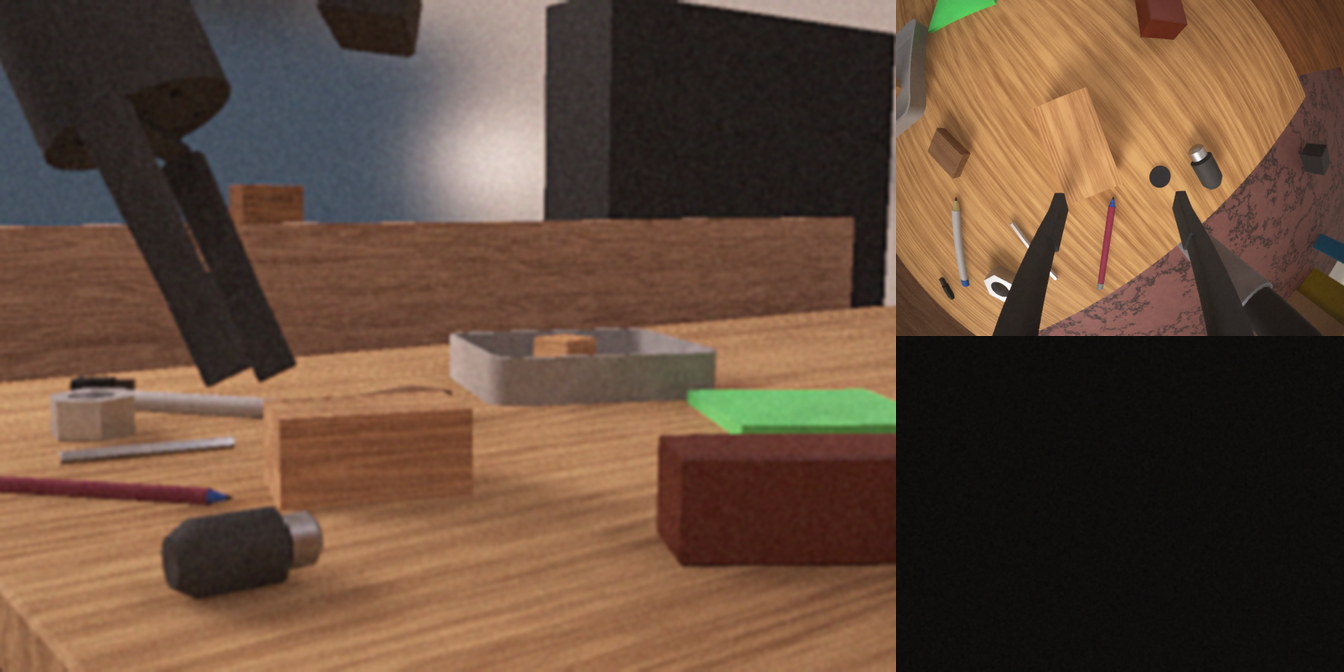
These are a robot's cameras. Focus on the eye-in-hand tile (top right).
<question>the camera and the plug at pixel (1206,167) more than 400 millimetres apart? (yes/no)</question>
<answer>no</answer>
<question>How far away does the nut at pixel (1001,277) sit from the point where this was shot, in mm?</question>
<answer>Roughly 163 millimetres.</answer>
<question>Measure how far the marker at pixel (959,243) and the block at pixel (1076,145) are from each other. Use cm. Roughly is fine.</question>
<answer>Best guess: 19 centimetres.</answer>
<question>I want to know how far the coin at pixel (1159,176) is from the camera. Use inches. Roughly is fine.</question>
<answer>It's roughly 7 inches from the lens.</answer>
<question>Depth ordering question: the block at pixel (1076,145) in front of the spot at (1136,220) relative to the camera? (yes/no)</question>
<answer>yes</answer>
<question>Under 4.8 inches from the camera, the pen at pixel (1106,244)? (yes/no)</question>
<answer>no</answer>
